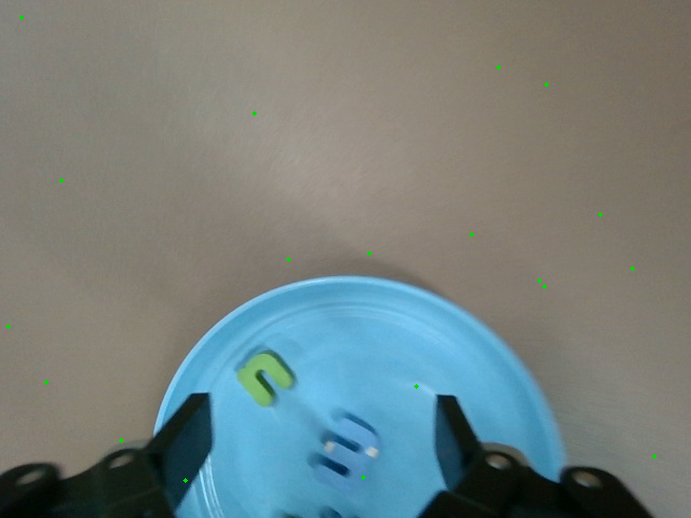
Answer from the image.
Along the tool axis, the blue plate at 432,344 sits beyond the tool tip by 4.5 centimeters.
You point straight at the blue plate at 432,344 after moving 5.2 centimeters to the right and 1.8 centimeters up.
